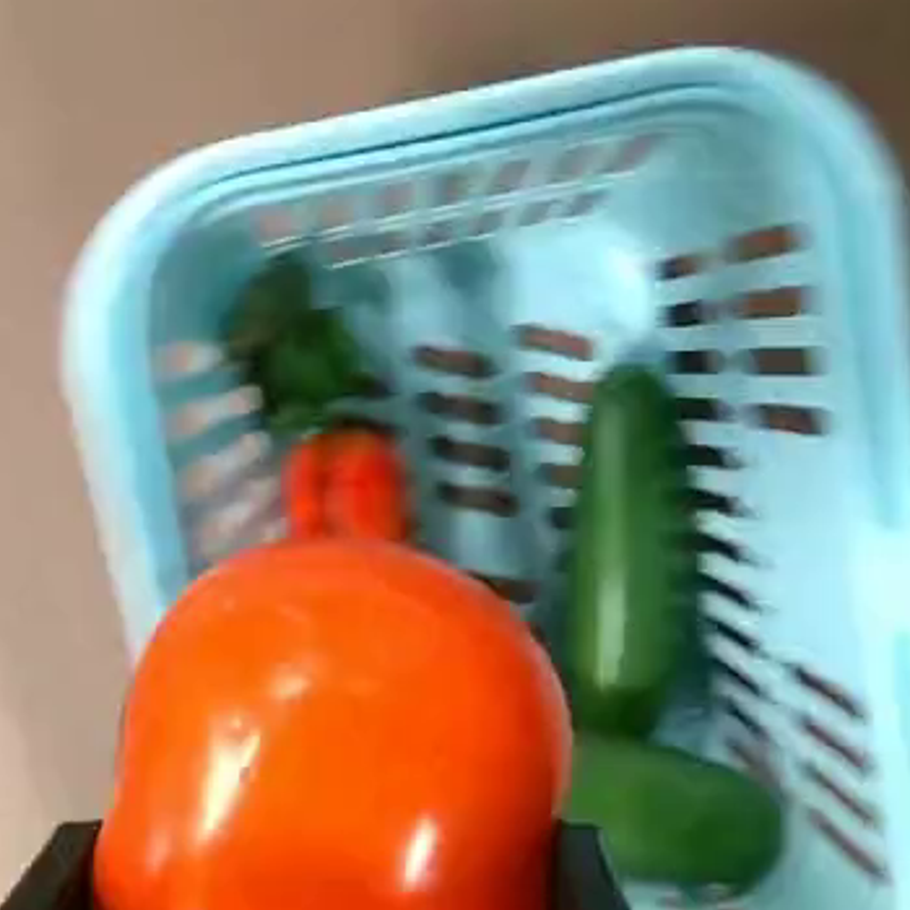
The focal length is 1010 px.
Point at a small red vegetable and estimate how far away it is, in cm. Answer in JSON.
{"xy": [341, 477], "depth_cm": 35.9}
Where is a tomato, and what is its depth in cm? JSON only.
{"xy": [334, 809], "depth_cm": 13.1}
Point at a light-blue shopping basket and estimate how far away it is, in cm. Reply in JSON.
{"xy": [113, 315], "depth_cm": 23.7}
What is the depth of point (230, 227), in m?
0.259
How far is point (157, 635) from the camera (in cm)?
14.9
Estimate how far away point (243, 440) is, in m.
0.345
